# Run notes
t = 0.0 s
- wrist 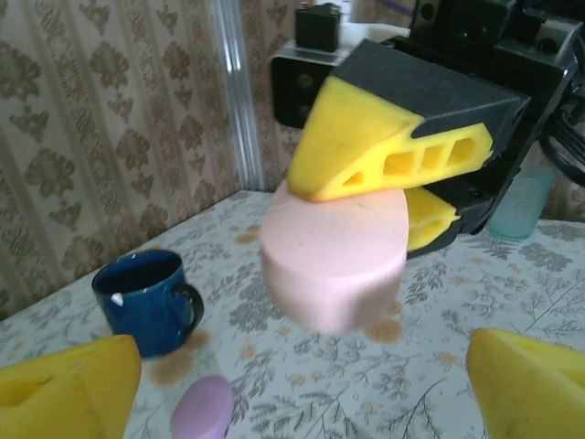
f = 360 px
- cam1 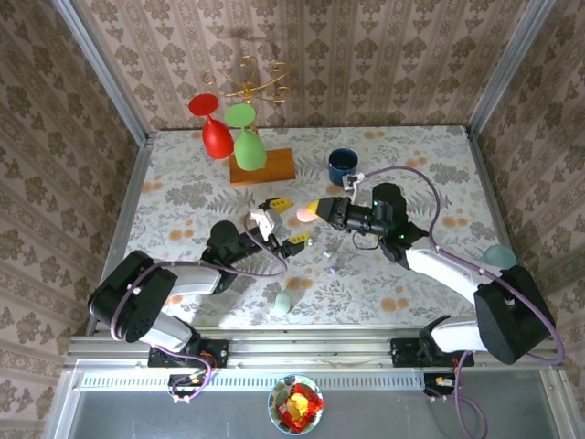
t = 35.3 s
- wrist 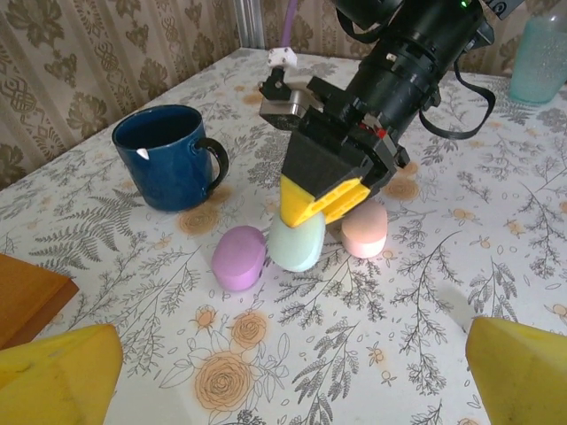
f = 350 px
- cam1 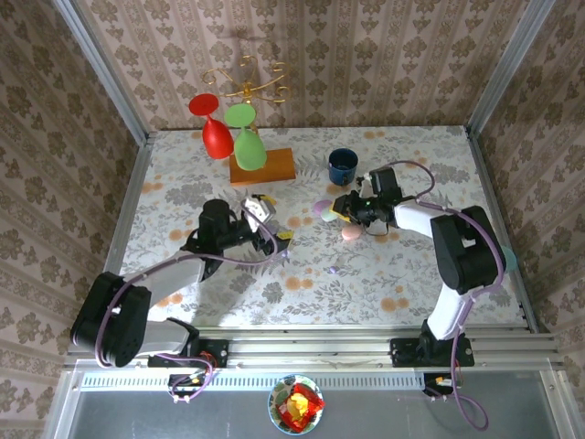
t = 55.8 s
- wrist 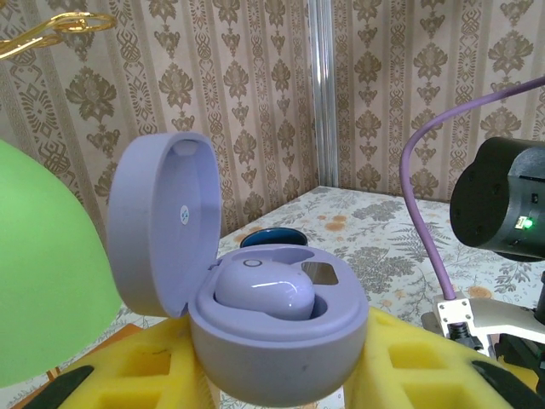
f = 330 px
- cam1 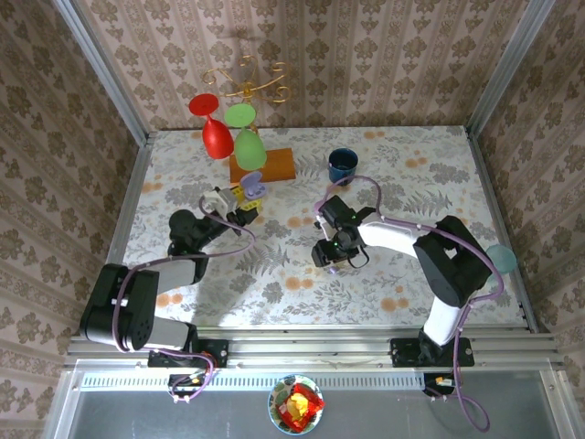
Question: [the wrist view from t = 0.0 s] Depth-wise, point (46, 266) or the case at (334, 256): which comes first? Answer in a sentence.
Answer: That would be the case at (334, 256).

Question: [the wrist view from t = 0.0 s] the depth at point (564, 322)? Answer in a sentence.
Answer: I'd say 357 mm.

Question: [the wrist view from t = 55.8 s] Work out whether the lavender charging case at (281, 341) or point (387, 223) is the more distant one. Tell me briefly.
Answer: Point (387, 223), by depth.

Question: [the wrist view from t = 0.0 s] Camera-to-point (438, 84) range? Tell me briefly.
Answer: Depth: 107 mm.

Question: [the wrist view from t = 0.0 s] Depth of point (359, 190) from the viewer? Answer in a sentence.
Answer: It's roughly 102 mm from the lens.

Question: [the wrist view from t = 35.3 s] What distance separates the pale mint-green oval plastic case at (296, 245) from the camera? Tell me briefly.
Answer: About 265 mm from the camera.

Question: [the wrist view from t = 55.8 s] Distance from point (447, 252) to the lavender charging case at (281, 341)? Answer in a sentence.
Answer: That's roughly 549 mm.

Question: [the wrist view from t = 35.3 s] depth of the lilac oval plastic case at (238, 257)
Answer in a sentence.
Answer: It's about 289 mm away.

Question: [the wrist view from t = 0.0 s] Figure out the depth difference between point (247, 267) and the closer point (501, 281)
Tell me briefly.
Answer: Just about 93 mm.

